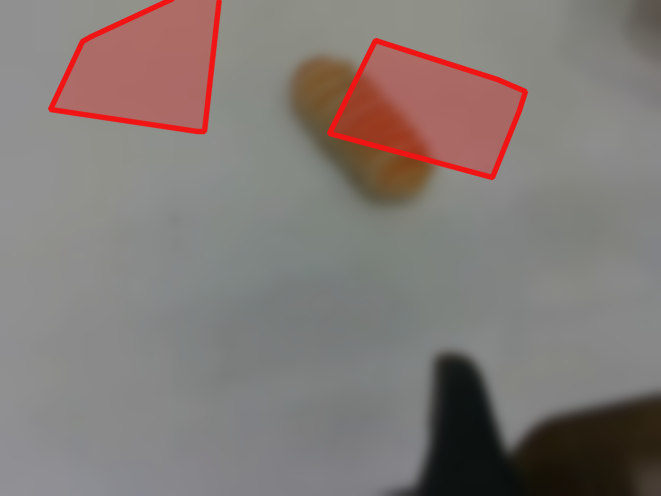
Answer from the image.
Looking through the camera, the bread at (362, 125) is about 46 cm away.
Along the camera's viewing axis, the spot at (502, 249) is 47 cm out.
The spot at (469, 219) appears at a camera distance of 48 cm.
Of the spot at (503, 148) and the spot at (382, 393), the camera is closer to the spot at (382, 393).
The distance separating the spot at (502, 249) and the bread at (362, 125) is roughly 14 cm.
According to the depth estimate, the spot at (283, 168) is 51 cm from the camera.
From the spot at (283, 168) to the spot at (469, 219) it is 15 cm.
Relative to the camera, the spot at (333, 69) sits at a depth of 49 cm.
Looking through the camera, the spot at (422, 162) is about 46 cm away.
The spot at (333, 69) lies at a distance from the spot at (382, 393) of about 25 cm.
